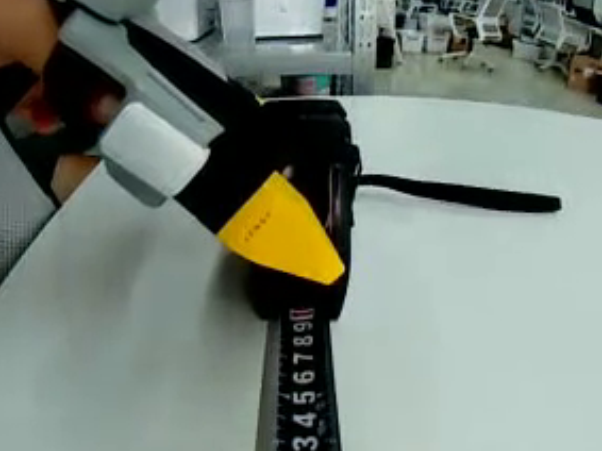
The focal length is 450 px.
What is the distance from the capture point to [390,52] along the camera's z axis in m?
3.810

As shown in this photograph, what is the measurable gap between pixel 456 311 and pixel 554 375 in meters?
0.057

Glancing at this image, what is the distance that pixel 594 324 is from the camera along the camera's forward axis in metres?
0.194

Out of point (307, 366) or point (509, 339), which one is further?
point (509, 339)

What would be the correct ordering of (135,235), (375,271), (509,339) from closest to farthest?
(509,339)
(375,271)
(135,235)

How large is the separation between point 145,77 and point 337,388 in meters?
0.137

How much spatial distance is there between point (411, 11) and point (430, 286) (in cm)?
468.6

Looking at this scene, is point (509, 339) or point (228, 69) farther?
point (228, 69)

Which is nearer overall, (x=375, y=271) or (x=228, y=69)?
(x=375, y=271)

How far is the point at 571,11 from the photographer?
4.236m

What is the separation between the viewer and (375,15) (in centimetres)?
89.2

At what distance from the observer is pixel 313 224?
168 millimetres

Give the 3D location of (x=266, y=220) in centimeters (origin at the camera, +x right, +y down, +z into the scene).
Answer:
(-1.2, -0.2, 16.4)

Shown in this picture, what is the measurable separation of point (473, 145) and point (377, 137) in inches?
3.48

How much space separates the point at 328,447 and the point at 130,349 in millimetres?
107

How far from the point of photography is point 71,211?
1.013 feet

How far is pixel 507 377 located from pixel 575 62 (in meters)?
4.703

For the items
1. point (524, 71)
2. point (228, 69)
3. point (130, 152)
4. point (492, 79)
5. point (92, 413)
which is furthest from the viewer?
point (524, 71)

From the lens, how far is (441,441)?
5.80 inches

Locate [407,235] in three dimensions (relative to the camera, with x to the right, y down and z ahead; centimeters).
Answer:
(6.3, 0.5, 26.3)

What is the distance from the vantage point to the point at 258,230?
0.164 meters

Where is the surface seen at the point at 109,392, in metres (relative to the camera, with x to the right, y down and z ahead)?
(-0.082, 0.068, 0.170)

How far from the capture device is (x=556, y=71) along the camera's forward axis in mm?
4150
